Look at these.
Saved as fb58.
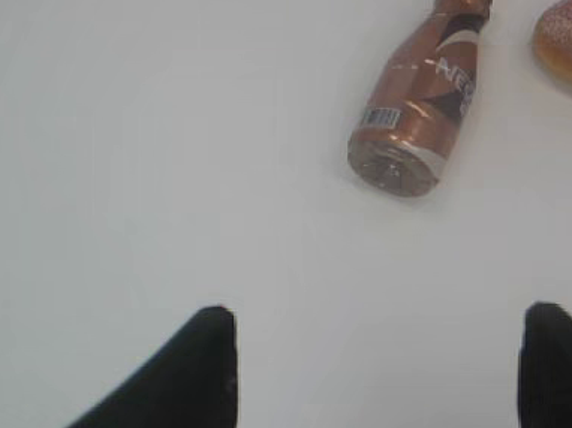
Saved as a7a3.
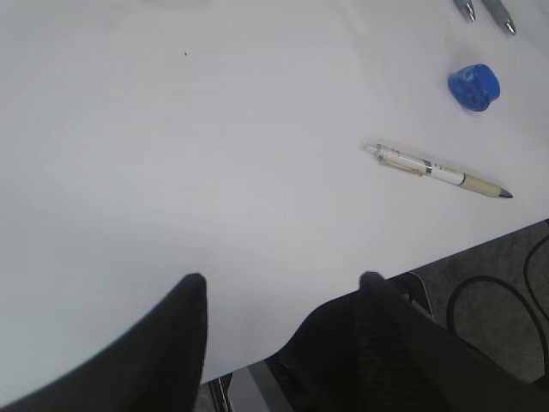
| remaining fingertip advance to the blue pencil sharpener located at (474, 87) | 27.6cm |
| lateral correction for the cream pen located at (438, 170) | right |
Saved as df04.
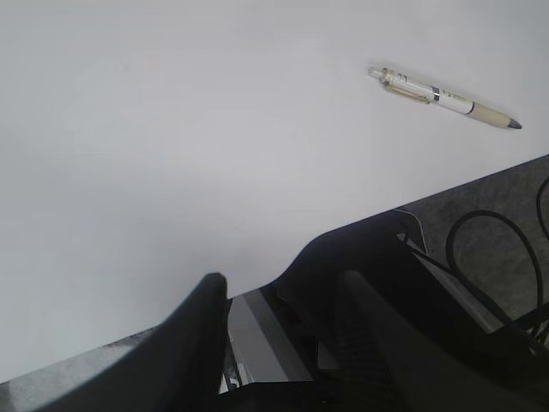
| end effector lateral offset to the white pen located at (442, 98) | right by 13.5cm |
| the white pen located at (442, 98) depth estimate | 35.3cm |
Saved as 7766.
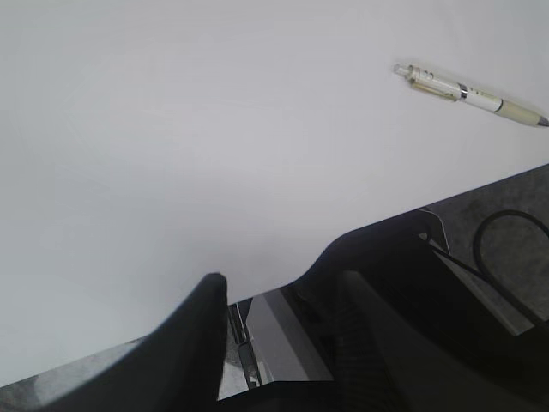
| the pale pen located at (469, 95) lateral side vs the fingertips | right |
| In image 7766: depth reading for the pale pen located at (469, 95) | 34.6cm |
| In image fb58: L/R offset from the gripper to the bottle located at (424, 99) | right by 2.9cm |
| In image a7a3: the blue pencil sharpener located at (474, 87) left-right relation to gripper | right |
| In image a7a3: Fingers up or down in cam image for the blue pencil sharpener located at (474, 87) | up |
